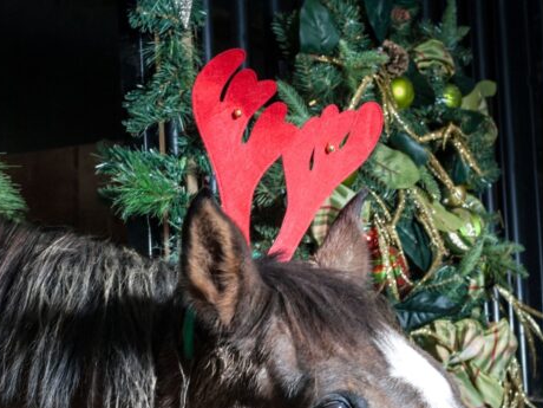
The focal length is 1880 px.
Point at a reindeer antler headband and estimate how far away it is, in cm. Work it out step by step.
Position in the image: (276, 141)
Edges: (191, 92), (337, 185)
Size in the image = sqrt((337 - 191)**2 + (185 - 92)**2) = 173 px
True size ~ 28.3 cm
Distance from the camera = focal length * true size / size in the image = 1880 * 28.3 / 173 = 307.5 cm
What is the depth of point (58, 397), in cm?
286.3
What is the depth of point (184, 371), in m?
2.84
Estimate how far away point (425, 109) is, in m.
3.98
